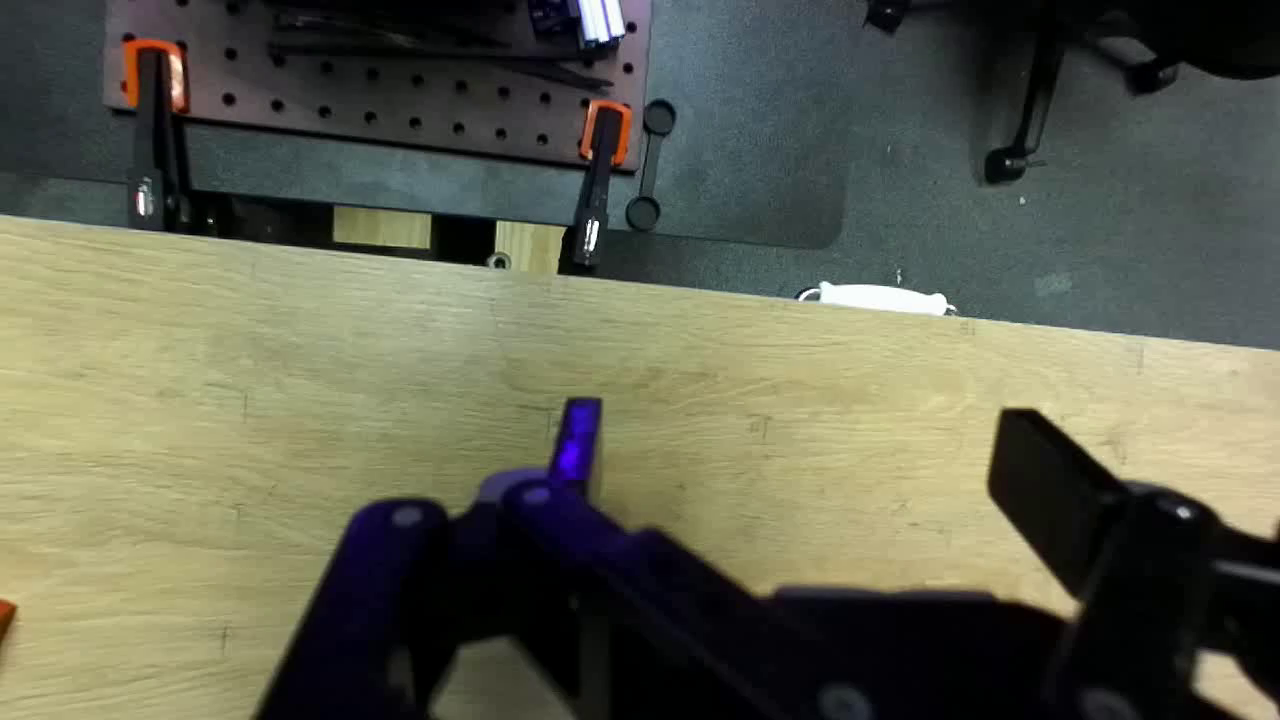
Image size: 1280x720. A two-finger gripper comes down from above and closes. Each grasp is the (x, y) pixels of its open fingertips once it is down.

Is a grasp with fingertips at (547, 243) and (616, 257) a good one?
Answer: Yes

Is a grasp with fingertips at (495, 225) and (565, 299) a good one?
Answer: No

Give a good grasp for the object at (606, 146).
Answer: [[569, 179], [622, 189]]

